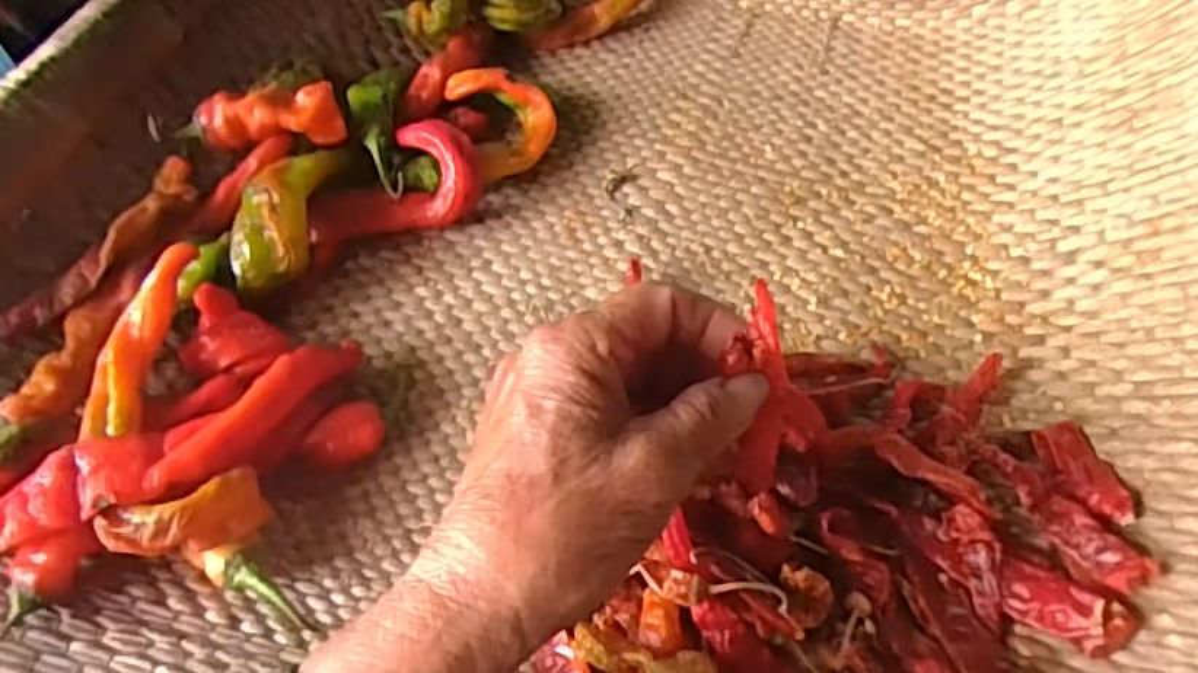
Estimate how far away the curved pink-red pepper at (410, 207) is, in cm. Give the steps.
Edge pixels: (310, 205), (481, 178)
Physical span ≈ 9.2 cm
Span in pixels = sqrt((481 - 310)^2 + (205 - 178)^2) = 173 px
Focal length ≈ 880 px
Distance from the camera = focal length * physical span / span in pixels = 880 * 9.2 / 173 = 46.8 cm
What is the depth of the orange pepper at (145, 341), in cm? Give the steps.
Edge pixels: (169, 246), (107, 436)
Physical span ≈ 8.4 cm
Span in pixels = sqrt((169 - 107)^2 + (436 - 246)^2) = 200 px
Distance from the camera = focal length * physical span / span in pixels = 880 * 8.4 / 200 = 37.0 cm
